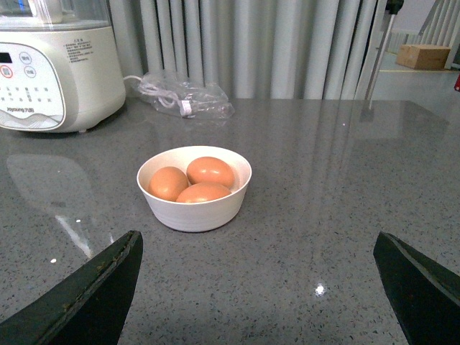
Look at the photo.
hand lateral shift for the white bowl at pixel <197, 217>: 0.039 m left.
the egg at pixel <202, 192> lateral offset from the jaws: 0.035 m left.
fingers to the white bowl forward along the approach axis: 0.133 m.
